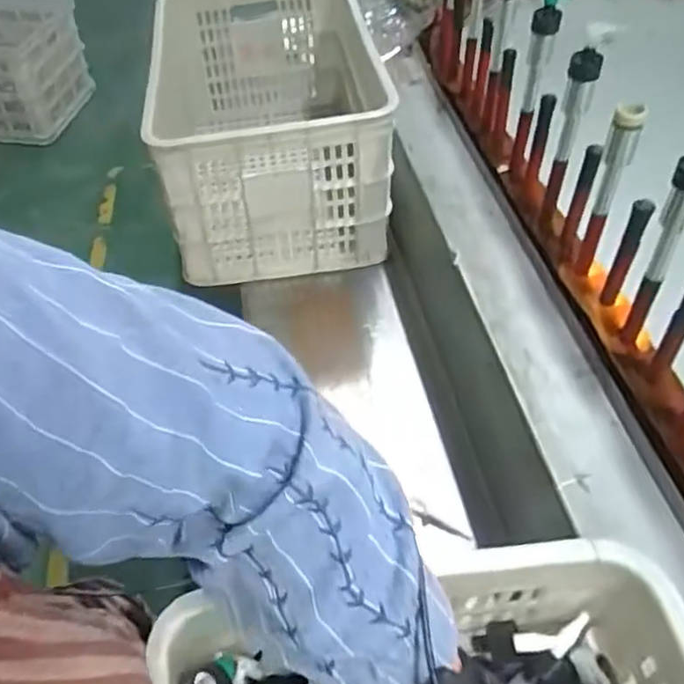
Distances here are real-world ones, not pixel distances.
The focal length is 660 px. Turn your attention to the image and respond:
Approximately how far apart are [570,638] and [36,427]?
0.478m

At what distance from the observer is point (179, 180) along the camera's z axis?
89.7 cm

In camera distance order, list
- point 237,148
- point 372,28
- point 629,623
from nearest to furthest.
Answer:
point 629,623
point 237,148
point 372,28

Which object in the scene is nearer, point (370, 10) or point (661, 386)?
point (661, 386)

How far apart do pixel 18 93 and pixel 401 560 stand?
103.66 inches

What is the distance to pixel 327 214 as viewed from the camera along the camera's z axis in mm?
999

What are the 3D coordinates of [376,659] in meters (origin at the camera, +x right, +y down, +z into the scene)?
(0.014, 0.150, 0.341)

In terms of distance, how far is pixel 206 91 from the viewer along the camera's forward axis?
4.499 ft

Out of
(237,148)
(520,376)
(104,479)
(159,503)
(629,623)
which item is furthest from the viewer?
(237,148)

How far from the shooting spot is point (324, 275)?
107.3 centimetres

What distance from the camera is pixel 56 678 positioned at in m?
0.220

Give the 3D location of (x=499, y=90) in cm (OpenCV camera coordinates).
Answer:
(21.4, -35.1, 91.9)

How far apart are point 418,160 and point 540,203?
21.4 cm

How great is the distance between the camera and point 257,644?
546mm

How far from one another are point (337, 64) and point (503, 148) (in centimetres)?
56.7

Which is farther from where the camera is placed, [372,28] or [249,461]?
[372,28]

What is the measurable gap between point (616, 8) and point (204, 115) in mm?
830

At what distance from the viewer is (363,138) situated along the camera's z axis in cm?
89.0

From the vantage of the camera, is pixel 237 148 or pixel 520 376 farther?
pixel 237 148

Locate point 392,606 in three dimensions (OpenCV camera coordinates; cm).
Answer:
(2.2, 12.8, 34.8)

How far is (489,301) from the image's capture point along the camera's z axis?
0.815 meters

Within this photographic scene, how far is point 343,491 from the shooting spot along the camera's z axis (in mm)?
331

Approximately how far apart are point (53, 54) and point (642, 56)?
6.881ft
